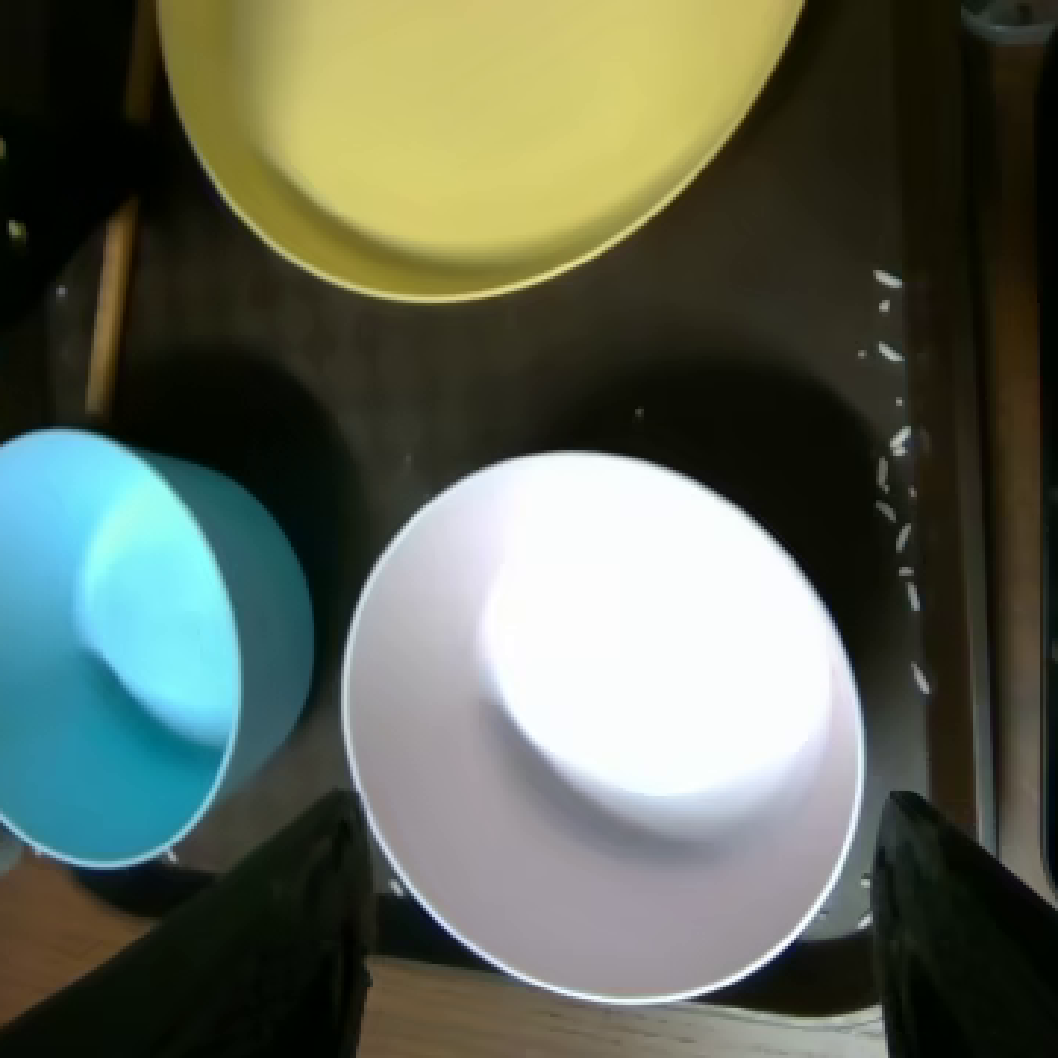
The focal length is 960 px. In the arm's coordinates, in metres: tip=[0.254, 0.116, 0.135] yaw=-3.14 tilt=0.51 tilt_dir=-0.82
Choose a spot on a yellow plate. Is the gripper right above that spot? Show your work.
Yellow plate: pixel (448, 142)
Going straight down, the gripper lands at: (824, 643)
Gap right in the image: about -0.102 m
Gap up in the image: about 0.127 m
Image right, in the arm's axes = (cos(yaw), sin(yaw)) = (cos(-3.14), sin(-3.14)) = (-1.000, -0.002)
Image up, in the arm's axes = (-sin(yaw), cos(yaw)) = (0.002, -1.000)
Move = gap right * image right + gap up * image up = -0.102 * (-1.000, -0.002) + 0.127 * (0.002, -1.000) = (0.102, -0.127) m
Goal = tip + move = (0.254, 0.116) + (0.102, -0.127) = (0.356, -0.011) m
Distance to move = sqrt(0.102^2 + (-0.127)^2) = 0.163 m
Lined up (within 0.02 m)? 0.163 >= 0.02, so no
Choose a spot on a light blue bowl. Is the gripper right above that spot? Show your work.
Light blue bowl: pixel (113, 586)
Going straight down, the gripper lands at: (824, 643)
Gap right in the image: about -0.226 m
Gap up in the image: about 0.001 m
Image right, in the arm's axes = (cos(yaw), sin(yaw)) = (cos(-3.14), sin(-3.14)) = (-1.000, -0.002)
Image up, in the arm's axes = (-sin(yaw), cos(yaw)) = (0.002, -1.000)
Move = gap right * image right + gap up * image up = -0.226 * (-1.000, -0.002) + 0.001 * (0.002, -1.000) = (0.226, -0.001) m
Goal = tip + move = (0.254, 0.116) + (0.226, -0.001) = (0.480, 0.115) m
Distance to move = sqrt(0.226^2 + (-0.001)^2) = 0.226 m
Lined up (within 0.02 m)? 0.226 >= 0.02, so no
